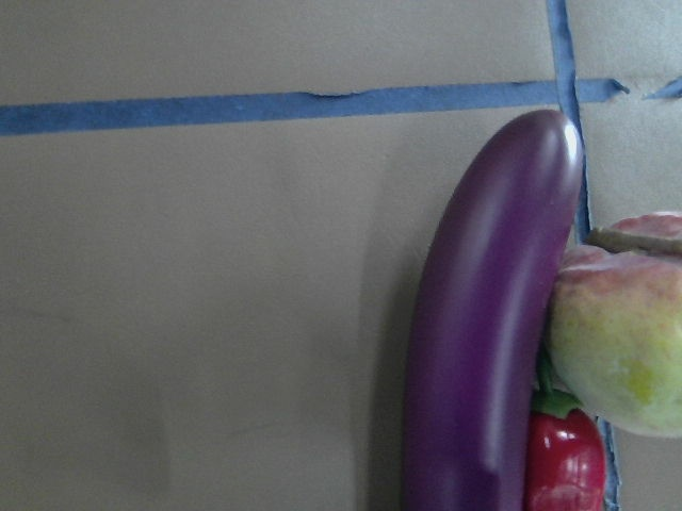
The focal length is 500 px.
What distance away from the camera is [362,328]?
0.185m

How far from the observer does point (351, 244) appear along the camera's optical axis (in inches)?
7.30

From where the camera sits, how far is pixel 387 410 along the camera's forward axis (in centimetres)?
18.6

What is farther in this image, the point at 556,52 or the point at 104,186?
the point at 556,52

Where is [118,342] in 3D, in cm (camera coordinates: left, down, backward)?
(7.5, 2.8, -16.7)

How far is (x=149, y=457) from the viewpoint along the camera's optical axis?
6.60 inches

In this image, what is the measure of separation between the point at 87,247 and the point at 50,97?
0.052 metres

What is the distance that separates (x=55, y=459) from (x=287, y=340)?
0.276 feet

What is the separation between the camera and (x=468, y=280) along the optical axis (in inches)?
6.10

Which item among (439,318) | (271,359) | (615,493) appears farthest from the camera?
(615,493)

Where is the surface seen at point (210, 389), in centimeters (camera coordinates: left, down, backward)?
(4.6, 4.6, -17.3)

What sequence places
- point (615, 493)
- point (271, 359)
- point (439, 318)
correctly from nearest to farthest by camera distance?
point (439, 318)
point (271, 359)
point (615, 493)

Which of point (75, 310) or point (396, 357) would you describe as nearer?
point (75, 310)

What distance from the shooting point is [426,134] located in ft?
0.634

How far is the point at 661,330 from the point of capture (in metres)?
0.140

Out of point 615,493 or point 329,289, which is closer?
point 329,289

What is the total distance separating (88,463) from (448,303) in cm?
12.9

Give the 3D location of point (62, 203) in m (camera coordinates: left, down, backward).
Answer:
(0.093, -0.018, -0.165)

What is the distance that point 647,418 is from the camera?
0.148 metres

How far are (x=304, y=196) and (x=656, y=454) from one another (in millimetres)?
186

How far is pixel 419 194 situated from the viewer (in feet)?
0.629

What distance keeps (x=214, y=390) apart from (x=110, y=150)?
0.294ft

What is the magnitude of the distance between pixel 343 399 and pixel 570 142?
119mm
